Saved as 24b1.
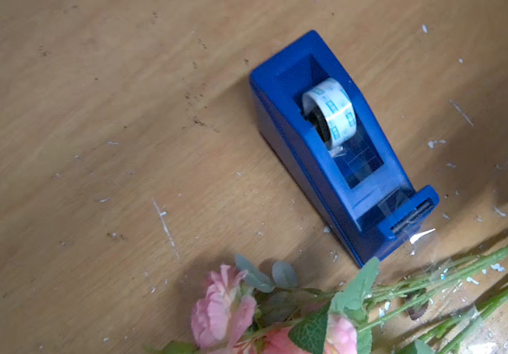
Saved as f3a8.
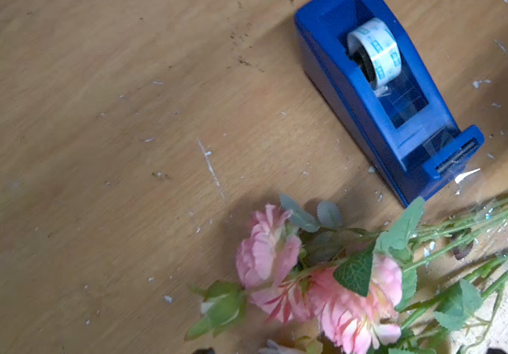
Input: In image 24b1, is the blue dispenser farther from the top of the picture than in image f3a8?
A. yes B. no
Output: A.
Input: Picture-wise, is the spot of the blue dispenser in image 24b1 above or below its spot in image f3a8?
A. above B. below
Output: B.
